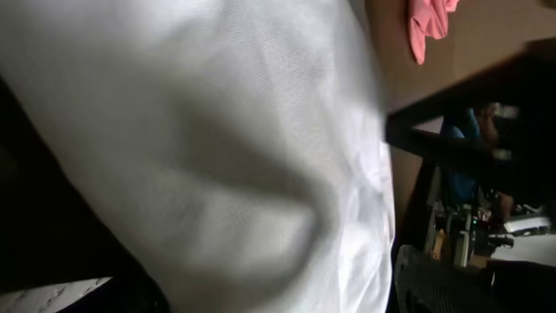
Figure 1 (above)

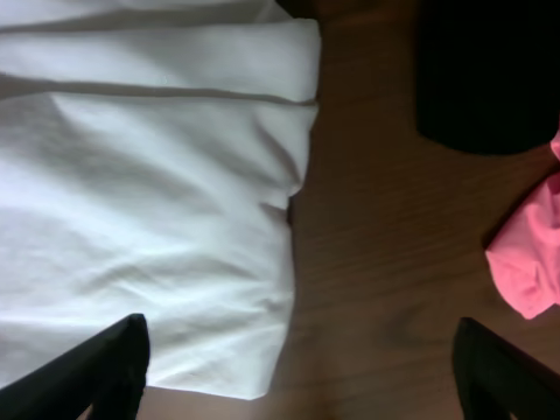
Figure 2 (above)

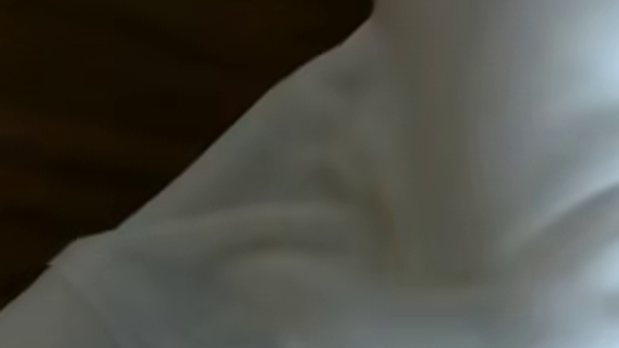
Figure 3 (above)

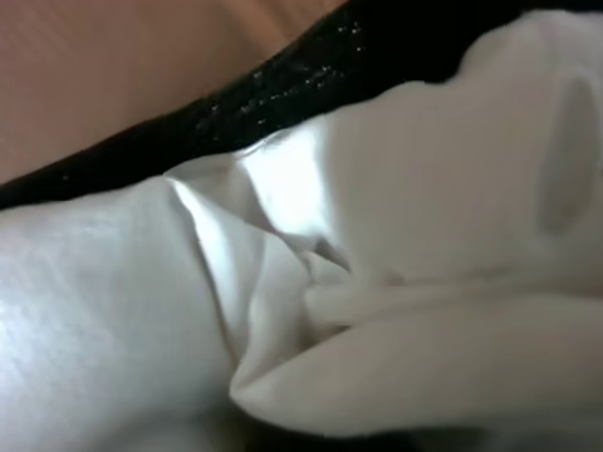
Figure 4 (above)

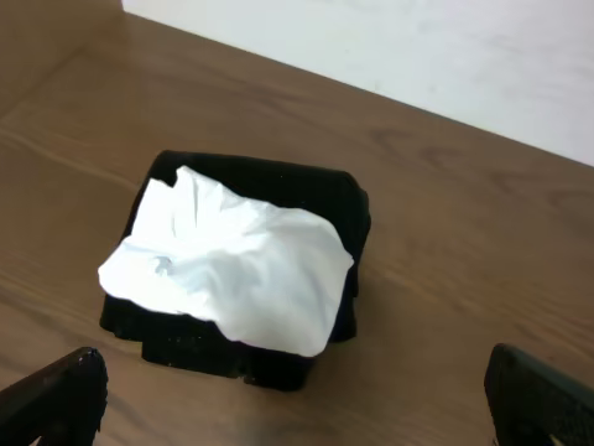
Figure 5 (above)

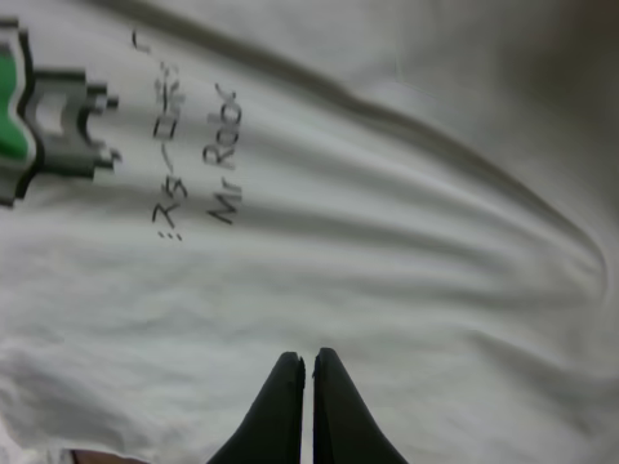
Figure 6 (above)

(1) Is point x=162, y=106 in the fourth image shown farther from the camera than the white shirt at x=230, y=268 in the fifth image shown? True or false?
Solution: false
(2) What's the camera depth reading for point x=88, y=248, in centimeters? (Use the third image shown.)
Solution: 10.3
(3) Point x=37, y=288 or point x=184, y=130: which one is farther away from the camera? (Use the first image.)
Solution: point x=184, y=130
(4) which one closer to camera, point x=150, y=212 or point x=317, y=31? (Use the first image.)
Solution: point x=150, y=212
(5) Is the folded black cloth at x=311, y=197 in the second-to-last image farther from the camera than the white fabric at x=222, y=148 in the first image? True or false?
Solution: true
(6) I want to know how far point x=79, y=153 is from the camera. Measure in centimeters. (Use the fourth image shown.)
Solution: 11.5
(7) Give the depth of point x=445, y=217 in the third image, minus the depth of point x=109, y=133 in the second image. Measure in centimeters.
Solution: -7.1
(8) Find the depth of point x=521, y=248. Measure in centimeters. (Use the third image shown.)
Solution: 11.6
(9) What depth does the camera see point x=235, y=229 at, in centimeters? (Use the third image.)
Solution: 10.6
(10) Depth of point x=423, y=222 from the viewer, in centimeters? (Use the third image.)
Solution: 11.2
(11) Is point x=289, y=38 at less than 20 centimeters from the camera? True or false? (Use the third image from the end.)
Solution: true
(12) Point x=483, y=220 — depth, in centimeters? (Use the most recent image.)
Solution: 16.5
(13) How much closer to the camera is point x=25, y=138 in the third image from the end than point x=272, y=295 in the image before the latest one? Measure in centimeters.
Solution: 24.7
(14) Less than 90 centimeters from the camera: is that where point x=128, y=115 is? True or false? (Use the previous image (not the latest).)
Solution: true
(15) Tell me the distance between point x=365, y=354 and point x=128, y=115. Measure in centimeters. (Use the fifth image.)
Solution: 47.9
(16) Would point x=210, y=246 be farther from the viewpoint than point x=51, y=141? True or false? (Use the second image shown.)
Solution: true
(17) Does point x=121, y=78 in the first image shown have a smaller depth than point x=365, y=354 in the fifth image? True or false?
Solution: true
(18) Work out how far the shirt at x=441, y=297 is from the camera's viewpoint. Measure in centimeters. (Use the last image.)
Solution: 17.6
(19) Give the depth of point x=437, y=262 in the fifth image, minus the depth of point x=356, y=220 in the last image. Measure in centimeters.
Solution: 35.6
